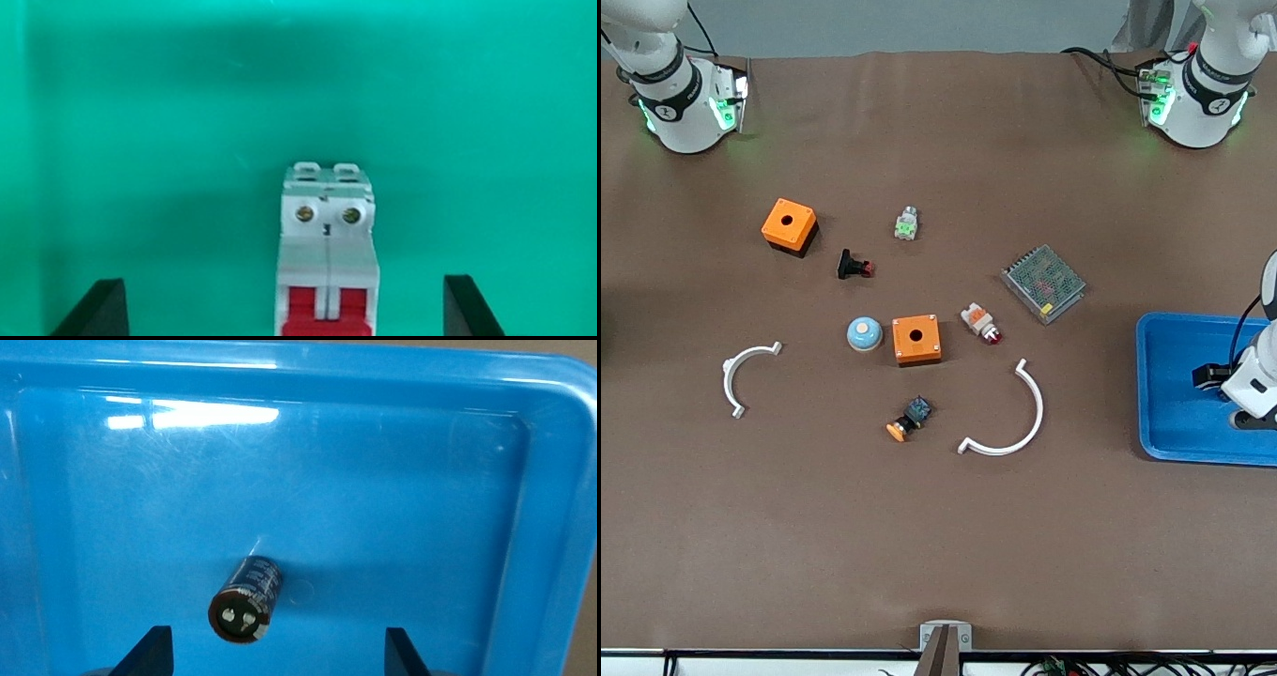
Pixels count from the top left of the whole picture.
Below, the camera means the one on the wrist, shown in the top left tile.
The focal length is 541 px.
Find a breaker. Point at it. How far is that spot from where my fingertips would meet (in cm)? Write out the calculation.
Where the fingertips would meet: at (285, 286), depth ≈ 16.4 cm
Breaker: at (329, 275), depth ≈ 18.7 cm
Ahead = object depth - fingertip depth = 18.7 - 16.4 = 2.3 cm
Right of the fingertips ≈ 1.4 cm
Down from the fingertips ≈ 0.4 cm
Total distance = sqrt(ahead^2 + right^2 + down^2) = sqrt(2.3^2 + 1.4^2 + 0.4^2) = 2.7 cm
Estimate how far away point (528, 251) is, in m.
0.255
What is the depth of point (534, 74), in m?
0.240
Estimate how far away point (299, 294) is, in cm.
18.9
